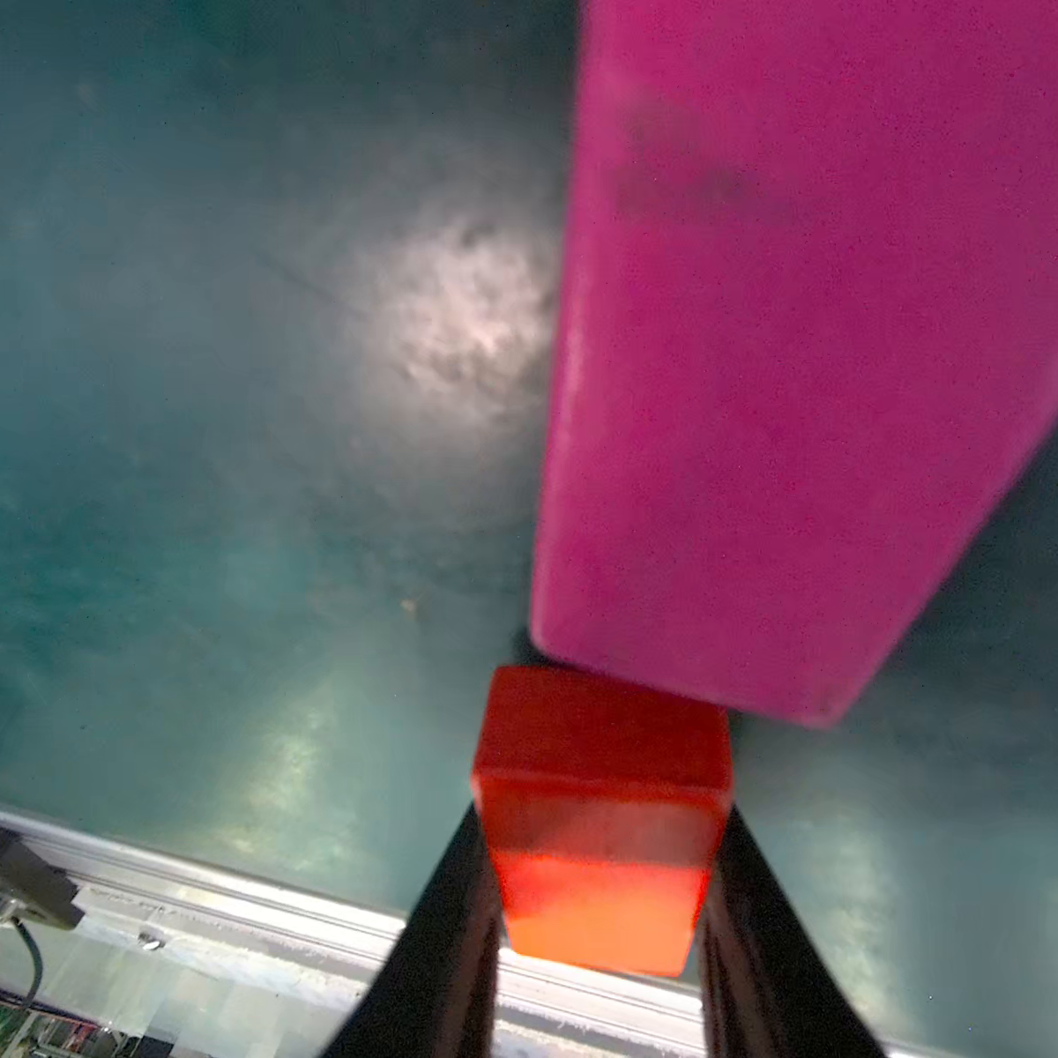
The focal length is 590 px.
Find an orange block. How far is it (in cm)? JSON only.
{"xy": [601, 780], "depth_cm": 7.3}
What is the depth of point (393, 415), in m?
0.063
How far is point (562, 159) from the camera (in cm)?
4.6
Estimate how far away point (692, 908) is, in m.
0.086
